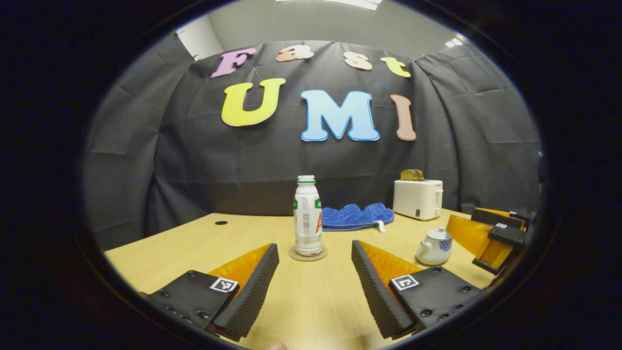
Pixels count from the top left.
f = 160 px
[request] Estimate depth: the round coaster seen at 310,258. I need it in centimeters.
[reply] 30.3cm
[request] Could you estimate how far the spot at pixel 219,144 is from the camera? I need it in centimeters.
[reply] 66.6cm
[request] How far into the scene is the white bottle seen at 307,218, counting from the camera? I need it in centimeters.
[reply] 31.0cm
[request] Give an estimate of the distance between the round coaster seen at 310,258 and the white bottle seen at 307,218. I need it in centimeters.
[reply] 10.8cm
[request] please estimate depth for the spot at pixel 247,97
I need it in centimeters.
[reply] 67.7cm
[request] What's the distance to the spot at pixel 244,280 from the camera position? I need it in centimeters.
[reply] 7.4cm
[request] Estimate the distance between the camera and the spot at pixel 321,91. I need it in centimeters.
[reply] 68.4cm
